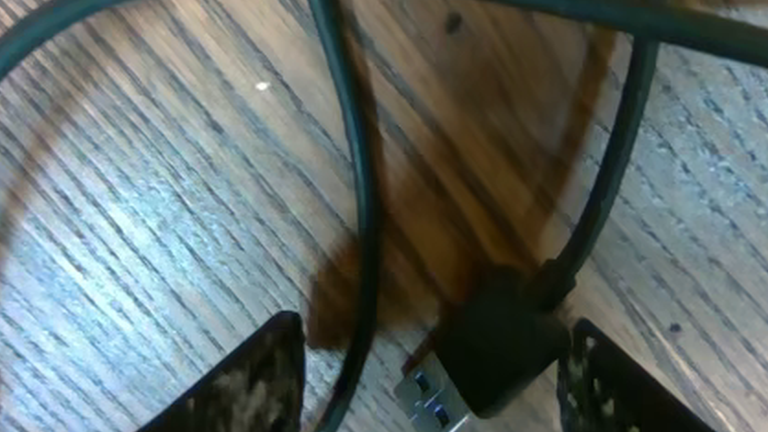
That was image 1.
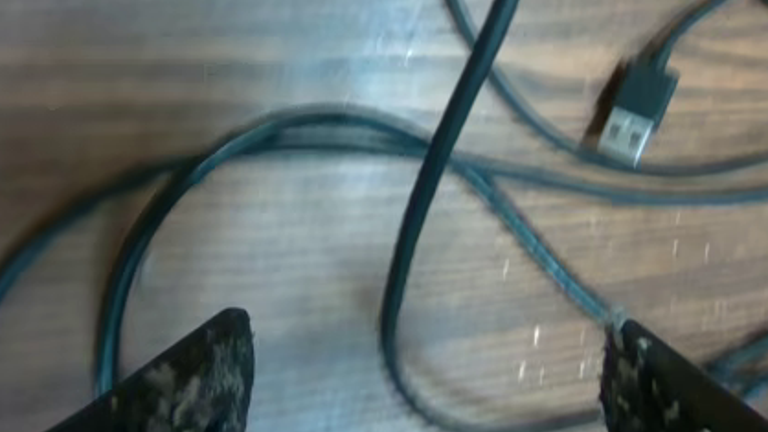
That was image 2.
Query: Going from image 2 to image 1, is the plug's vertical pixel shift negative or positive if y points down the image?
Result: Positive
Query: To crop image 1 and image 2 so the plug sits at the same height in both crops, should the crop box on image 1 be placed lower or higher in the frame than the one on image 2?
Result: Lower
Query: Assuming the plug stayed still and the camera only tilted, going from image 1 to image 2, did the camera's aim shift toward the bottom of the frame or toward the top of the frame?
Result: Toward the bottom of the frame
